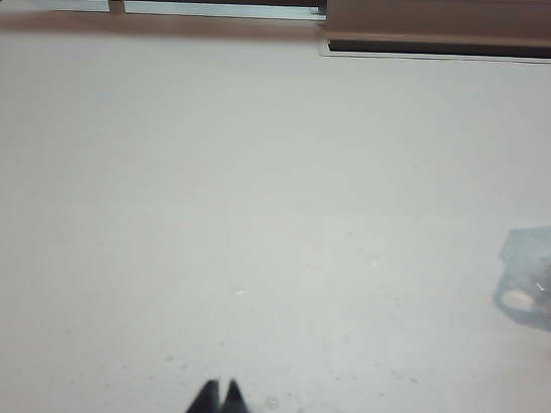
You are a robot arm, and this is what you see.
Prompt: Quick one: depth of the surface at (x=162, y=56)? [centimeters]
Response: Roughly 58.9 centimeters.

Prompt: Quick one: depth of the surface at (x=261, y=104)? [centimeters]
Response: Roughly 48.7 centimeters.

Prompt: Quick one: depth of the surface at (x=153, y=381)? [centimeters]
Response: Roughly 22.7 centimeters.

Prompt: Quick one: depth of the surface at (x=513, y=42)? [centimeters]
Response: Roughly 67.5 centimeters.

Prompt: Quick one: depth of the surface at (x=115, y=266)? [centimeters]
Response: Roughly 29.0 centimeters.

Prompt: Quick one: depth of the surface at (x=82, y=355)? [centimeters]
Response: Roughly 23.8 centimeters.

